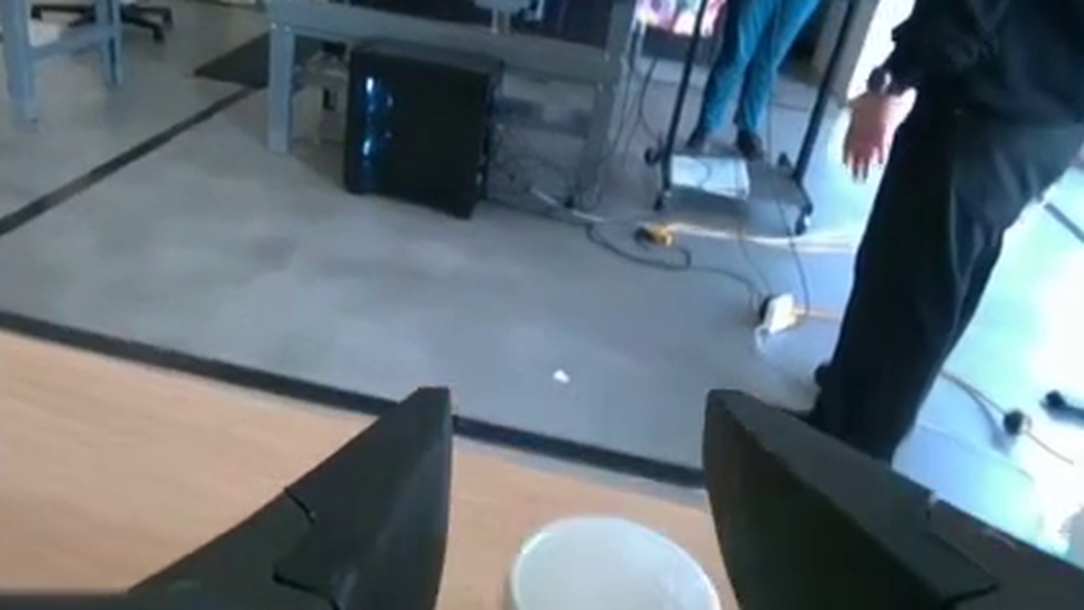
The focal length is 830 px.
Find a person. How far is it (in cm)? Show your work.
Pixel: (1013, 119)
Endpoints: (885, 62), (1070, 161)
Apparent size = √((1070 - 885)² + (161 - 62)²) = 210 px
Actual size ≈ 35.9 cm
Distance from the camera = focal length × actual size / apparent size = 830 × 35.9 / 210 = 141.9 cm
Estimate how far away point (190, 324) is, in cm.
210.5
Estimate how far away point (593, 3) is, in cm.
316.3
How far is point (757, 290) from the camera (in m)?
2.796
